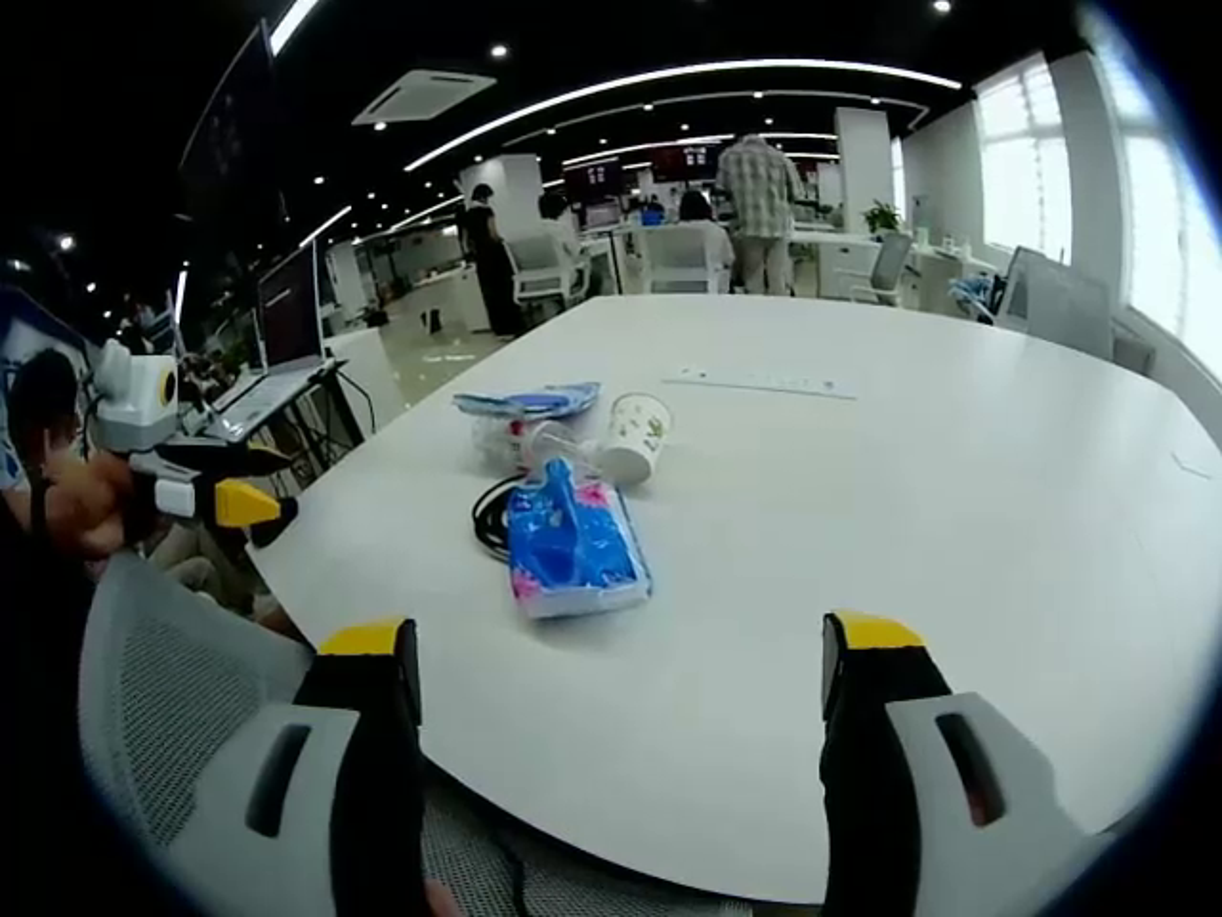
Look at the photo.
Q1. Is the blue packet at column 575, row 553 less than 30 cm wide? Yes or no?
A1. yes

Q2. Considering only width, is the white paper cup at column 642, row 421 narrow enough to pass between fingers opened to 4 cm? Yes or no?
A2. no

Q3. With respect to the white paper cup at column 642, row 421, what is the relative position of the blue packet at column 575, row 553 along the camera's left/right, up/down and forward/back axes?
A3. 5.6 cm left; 10.5 cm down; 11.5 cm back

